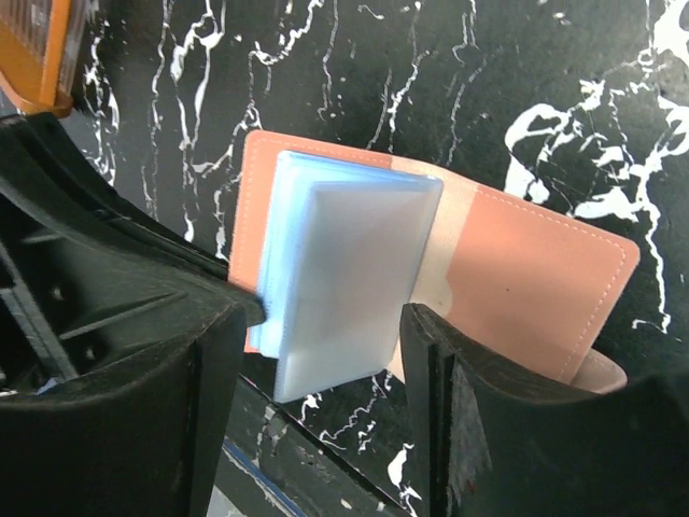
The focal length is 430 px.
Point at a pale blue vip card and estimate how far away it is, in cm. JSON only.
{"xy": [348, 228], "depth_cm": 15.0}
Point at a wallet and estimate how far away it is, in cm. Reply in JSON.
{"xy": [524, 277], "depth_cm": 15.6}
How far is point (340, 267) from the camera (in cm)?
15.6
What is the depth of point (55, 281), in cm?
16.1
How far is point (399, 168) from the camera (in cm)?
17.5
